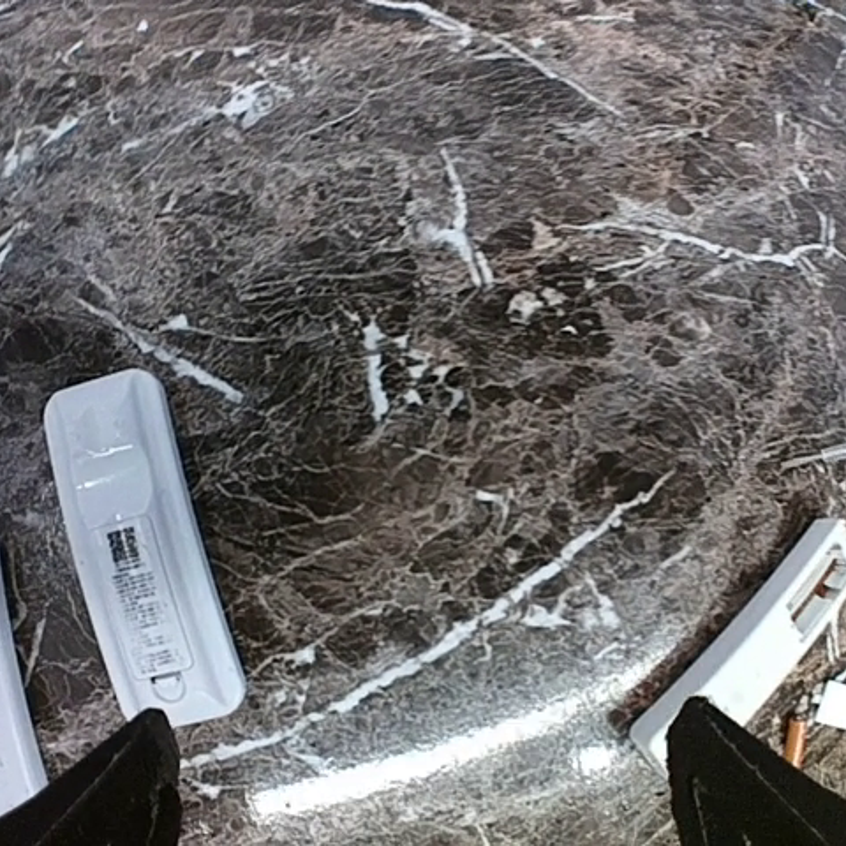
[request] Would lifting the white remote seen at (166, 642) straight up in the picture leave it on the right side of the image?
[A] yes [B] no
[reply] B
[request] If one arm comes in from the left edge of the photo and another from the right, which arm is farther from the white remote, left or right?
[A] right [B] left
[reply] A
